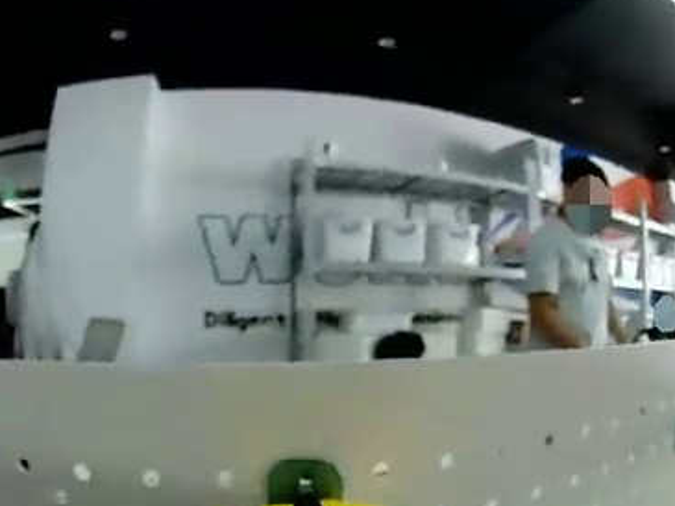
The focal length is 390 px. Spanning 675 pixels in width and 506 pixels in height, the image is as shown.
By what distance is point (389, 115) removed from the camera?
2.832 metres

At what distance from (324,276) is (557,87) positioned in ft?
7.532

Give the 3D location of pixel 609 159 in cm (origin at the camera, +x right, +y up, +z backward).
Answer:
(289.5, 112.2, -339.6)

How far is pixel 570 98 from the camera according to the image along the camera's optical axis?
2.588 meters

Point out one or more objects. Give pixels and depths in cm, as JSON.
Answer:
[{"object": "person", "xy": [572, 276], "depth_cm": 136.4}]

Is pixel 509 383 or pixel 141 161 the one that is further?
pixel 141 161

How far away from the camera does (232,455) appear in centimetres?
10.8

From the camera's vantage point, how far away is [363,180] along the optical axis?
7.783 feet

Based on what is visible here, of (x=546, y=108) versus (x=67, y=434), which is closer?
(x=67, y=434)

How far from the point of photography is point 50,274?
1.946 meters

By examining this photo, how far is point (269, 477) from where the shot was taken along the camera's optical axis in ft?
0.357

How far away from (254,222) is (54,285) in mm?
1361

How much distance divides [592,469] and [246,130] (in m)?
2.732

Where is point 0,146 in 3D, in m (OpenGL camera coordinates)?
(-2.925, 1.132, -2.480)

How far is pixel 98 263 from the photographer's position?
2.055 meters

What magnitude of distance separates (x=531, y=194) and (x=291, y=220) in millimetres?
1609

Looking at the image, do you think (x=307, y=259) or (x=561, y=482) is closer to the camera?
(x=561, y=482)

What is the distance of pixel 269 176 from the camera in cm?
260.3
